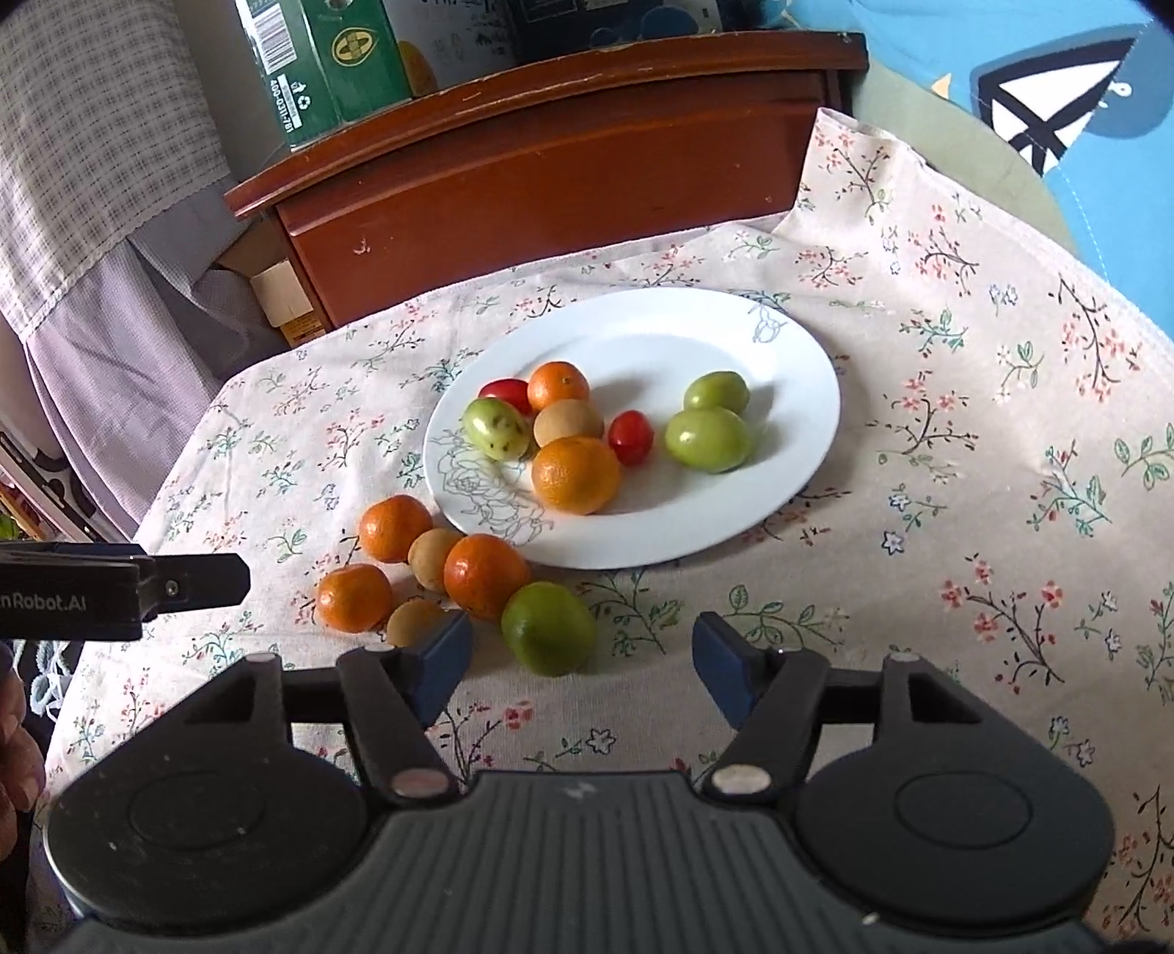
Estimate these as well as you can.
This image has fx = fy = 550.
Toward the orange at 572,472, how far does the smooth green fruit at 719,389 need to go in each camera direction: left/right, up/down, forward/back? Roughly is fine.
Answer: 6 cm to the left; 4 cm down; 2 cm back.
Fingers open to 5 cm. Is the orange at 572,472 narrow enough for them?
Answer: Yes.
